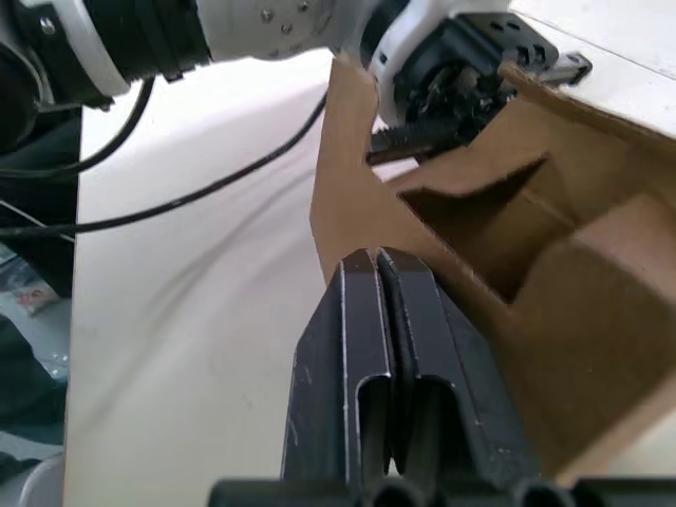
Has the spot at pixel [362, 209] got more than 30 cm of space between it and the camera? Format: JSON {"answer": false}
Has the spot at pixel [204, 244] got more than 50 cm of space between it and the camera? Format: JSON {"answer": false}
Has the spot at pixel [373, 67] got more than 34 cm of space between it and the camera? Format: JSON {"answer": false}
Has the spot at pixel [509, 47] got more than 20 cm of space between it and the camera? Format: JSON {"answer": false}
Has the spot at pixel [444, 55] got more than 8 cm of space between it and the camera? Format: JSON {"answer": true}
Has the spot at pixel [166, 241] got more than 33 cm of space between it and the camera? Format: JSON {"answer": false}
